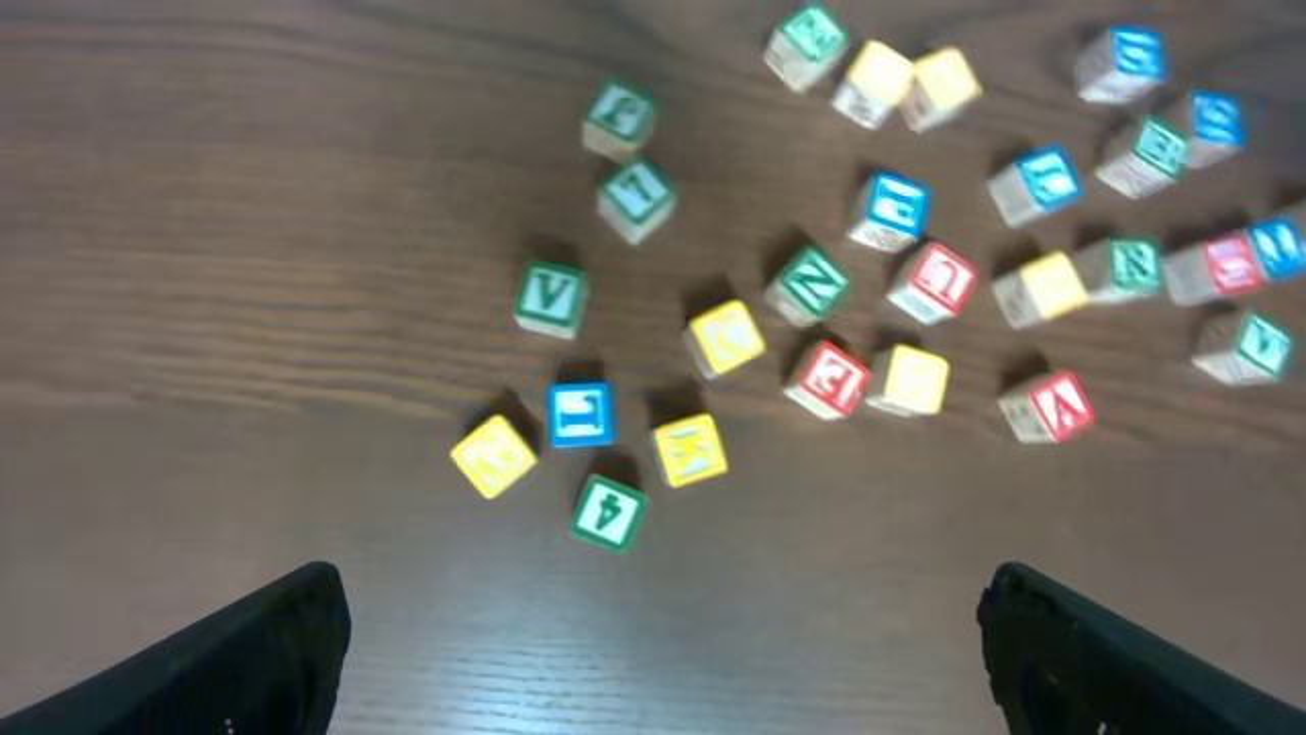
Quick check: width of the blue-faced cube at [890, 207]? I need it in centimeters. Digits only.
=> 4.0
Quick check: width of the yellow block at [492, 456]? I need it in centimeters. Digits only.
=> 3.1
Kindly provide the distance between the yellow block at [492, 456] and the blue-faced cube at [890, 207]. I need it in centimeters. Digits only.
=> 24.9
